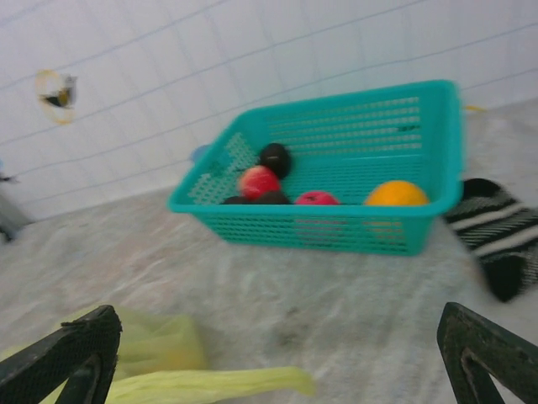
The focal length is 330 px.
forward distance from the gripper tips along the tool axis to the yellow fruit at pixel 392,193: 254 millimetres.
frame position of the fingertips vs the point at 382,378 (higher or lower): Higher.
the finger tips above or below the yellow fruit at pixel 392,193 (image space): Below.
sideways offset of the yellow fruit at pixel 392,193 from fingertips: Right 125 millimetres.
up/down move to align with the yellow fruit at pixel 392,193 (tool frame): Down 73 millimetres.
